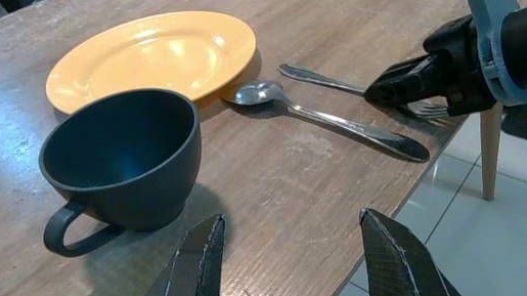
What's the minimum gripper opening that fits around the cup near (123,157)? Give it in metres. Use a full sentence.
To fit around the cup near (123,157), the fingers should spread 0.082 metres.
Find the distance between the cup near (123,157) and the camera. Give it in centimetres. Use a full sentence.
The camera sees the cup near (123,157) at a depth of 28.4 centimetres.
